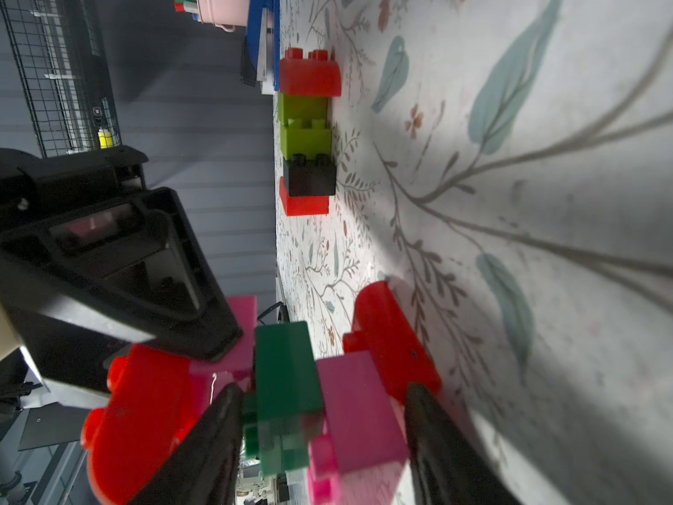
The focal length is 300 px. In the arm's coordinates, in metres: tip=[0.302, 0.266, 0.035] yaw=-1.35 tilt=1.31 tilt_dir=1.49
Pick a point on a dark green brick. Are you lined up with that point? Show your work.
Dark green brick: at (284, 366)
Spot straight below the gripper: (330, 401)
Offset right in the picture ≈ -0.011 m
Offset up in the picture ≈ 0.008 m
Picture right, in the arm's axes = (cos(yaw), sin(yaw)) = (cos(-1.35), sin(-1.35)) = (0.219, -0.976)
Picture up, in the arm's axes = (-sin(yaw), cos(yaw)) = (0.976, 0.219)
Move = offset right · picture right + offset up · picture up = -0.011 · (0.219, -0.976) + 0.008 · (0.976, 0.219) = (0.005, 0.012) m
New position = tip + move = (0.302, 0.266) + (0.005, 0.012) = (0.307, 0.278) m
Distance to move = √(0.005² + 0.012²) = 0.013 m
Lined up (within 0.02 m)? 0.013 < 0.02, so yes
